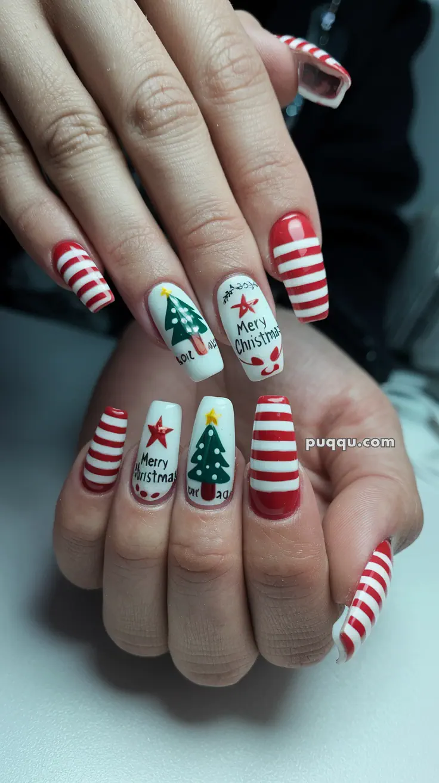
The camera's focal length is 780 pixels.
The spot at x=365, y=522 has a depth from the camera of 16.0 centimeters.
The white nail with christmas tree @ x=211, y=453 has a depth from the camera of 15.6 centimeters.
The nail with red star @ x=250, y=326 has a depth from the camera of 16.2 centimeters.
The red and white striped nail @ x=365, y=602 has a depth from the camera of 15.5 centimeters.
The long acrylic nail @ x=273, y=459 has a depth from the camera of 15.3 centimeters.
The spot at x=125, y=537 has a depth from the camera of 15.7 centimeters.
